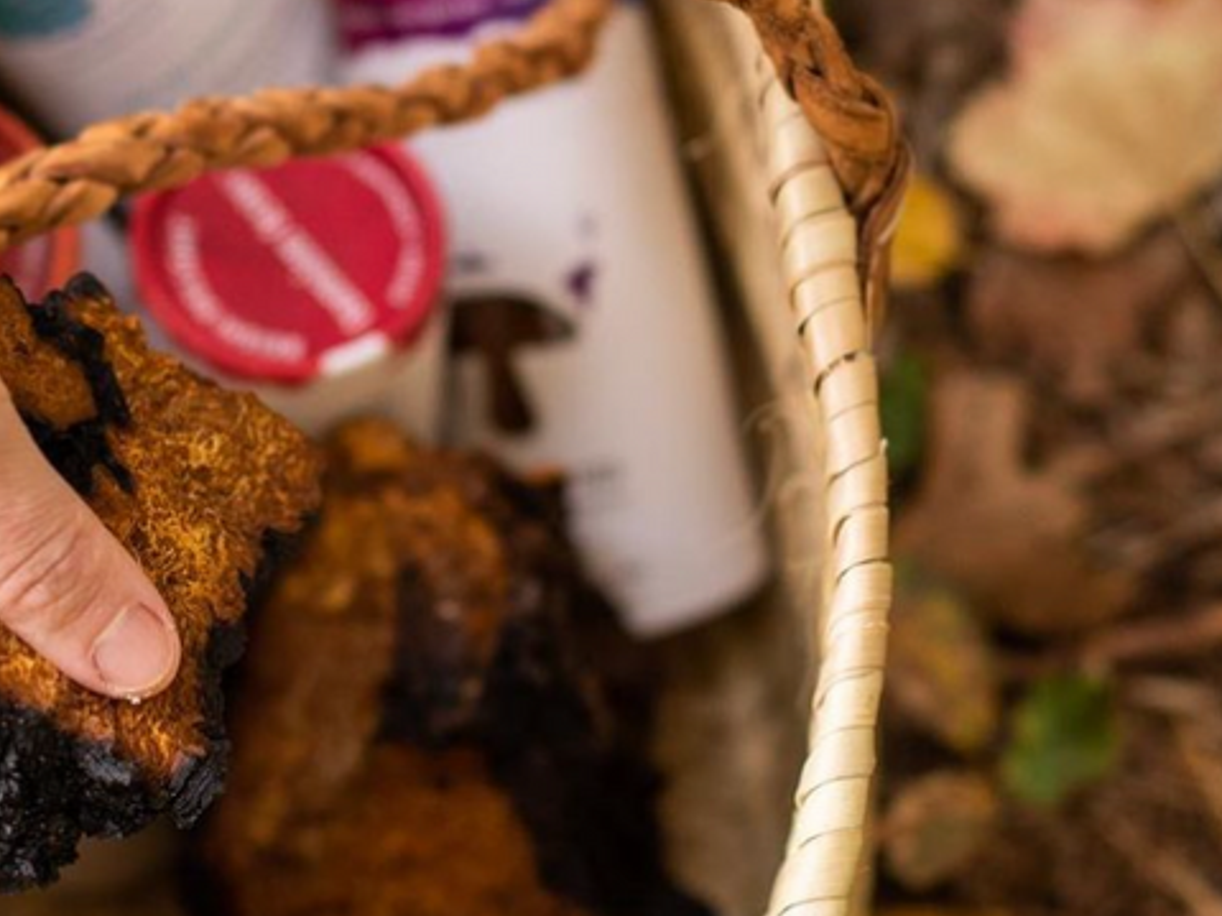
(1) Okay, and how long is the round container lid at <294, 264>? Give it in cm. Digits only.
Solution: 7.2
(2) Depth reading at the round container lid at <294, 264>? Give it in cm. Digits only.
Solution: 83.4
